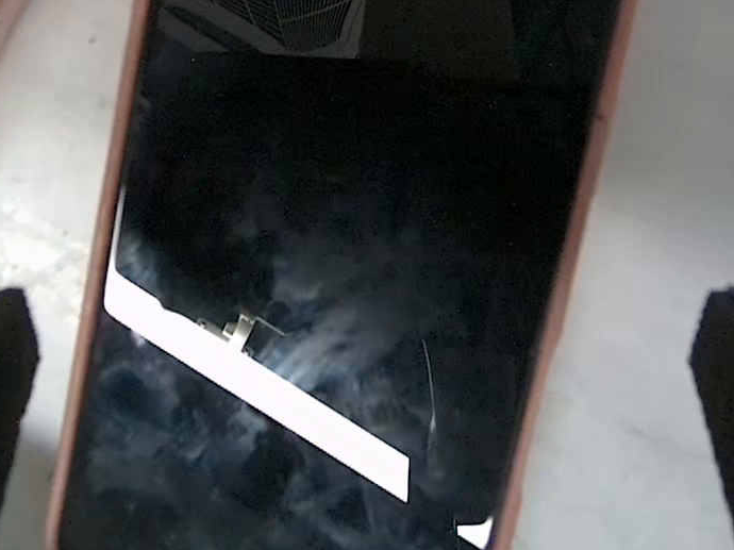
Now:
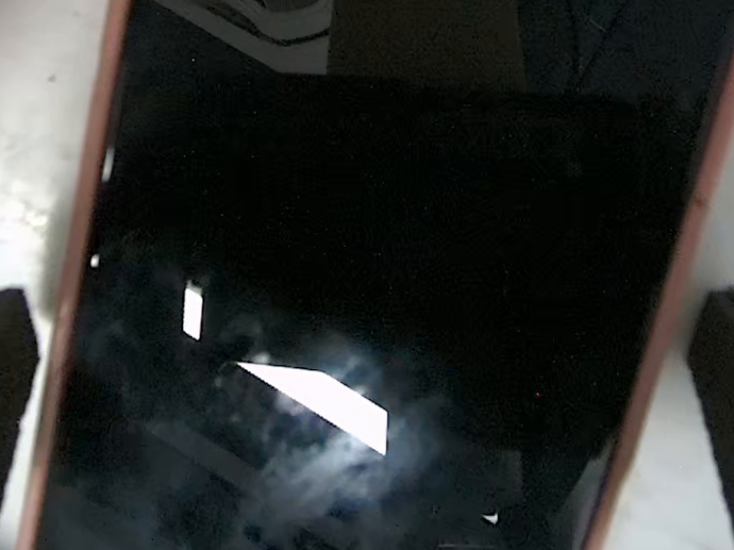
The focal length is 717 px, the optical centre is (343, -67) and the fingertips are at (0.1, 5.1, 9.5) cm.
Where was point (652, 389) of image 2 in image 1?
[579, 282]
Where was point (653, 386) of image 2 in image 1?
[580, 279]
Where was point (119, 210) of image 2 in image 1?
[145, 155]
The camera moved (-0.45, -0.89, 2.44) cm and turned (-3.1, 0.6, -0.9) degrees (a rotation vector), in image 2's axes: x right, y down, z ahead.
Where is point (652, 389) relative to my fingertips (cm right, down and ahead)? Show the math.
In image 1: (579, 282)
Lens distortion: small
Without the rotation = (579, 282) rotated by (3.1, -0.6, 0.9) degrees = (560, 238)
Disparity in y = 238 − 389 = -151 px
Pixels from centre = 238 − (-67) = 305 px
Depth = (focal length × move down − pixels from centre × move ahead) / disparity = (717 × (-0.89) − 305 × 2.44) / (-151) = (-638.13 − 744.2) / (-151) = -1382.33 / (-151) = 9.2 cm
Right of the camera ≈ 3.9 cm
Down from the camera ≈ 5.4 cm
From the fingertips = (right, down, depth) − fingertips = (3.9, 5.4, 9.2) − (0.1, 5.1, 9.5) = (3.8, 0.3, -0.3) cm
Between the fingers? maybe
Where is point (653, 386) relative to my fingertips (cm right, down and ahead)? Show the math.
In image 1: (580, 279)
Lens distortion: small
Without the rotation = (580, 279) rotated by (3.1, -0.6, 0.9) degrees = (561, 235)
Disparity in y = 235 − 386 = -151 px
Pixels from centre = 235 − (-67) = 302 px
Depth = (focal length × move down − pixels from centre × move ahead) / disparity = (717 × (-0.89) − 302 × 2.44) / (-151) = (-638.13 − 736.88) / (-151) = -1375.01 / (-151) = 9.1 cm
Right of the camera ≈ 3.9 cm
Down from the camera ≈ 5.4 cm
From the fingertips = (right, down, depth) − fingertips = (3.9, 5.4, 9.1) − (0.1, 5.1, 9.5) = (3.8, 0.3, -0.4) cm
Between the fingers? maybe
